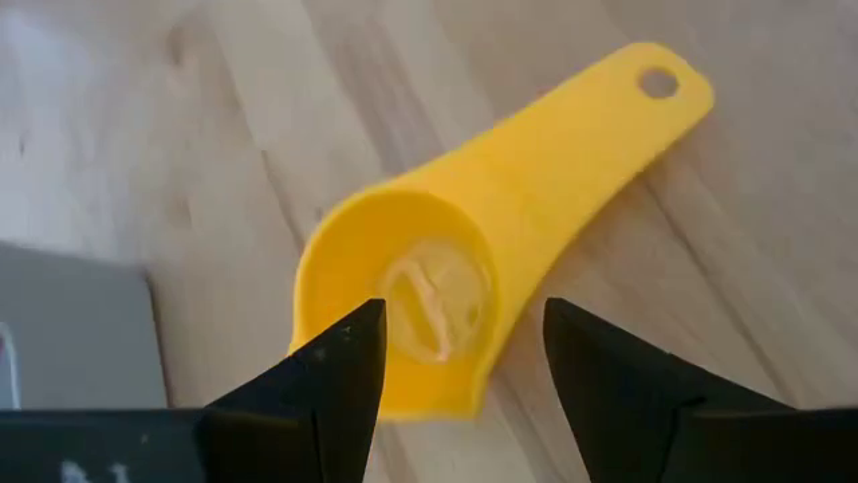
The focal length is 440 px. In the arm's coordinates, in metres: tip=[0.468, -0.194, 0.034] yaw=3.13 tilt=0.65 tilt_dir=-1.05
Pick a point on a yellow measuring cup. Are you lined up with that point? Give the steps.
Yellow measuring cup: at (443, 255)
Going straight down, the gripper lands at: (487, 323)
Gap right in the image ≈ -0.014 m
Gap up in the image ≈ 0.021 m
Image right, in the arm's axes = (cos(yaw), sin(yaw)) = (cos(3.13), sin(3.13)) = (-1.000, 0.012)
Image up, in the arm's axes = (-sin(yaw), cos(yaw)) = (-0.012, -1.000)
Move = gap right × image right + gap up × image up = -0.014 × (-1.000, 0.012) + 0.021 × (-0.012, -1.000) = (0.014, -0.021) m
New position = tip + move = (0.468, -0.194) + (0.014, -0.021) = (0.482, -0.215) m
Distance to move = √(0.014² + (-0.021)²) = 0.025 m
Lined up (within 0.02 m)? 0.025 ≥ 0.02, so no
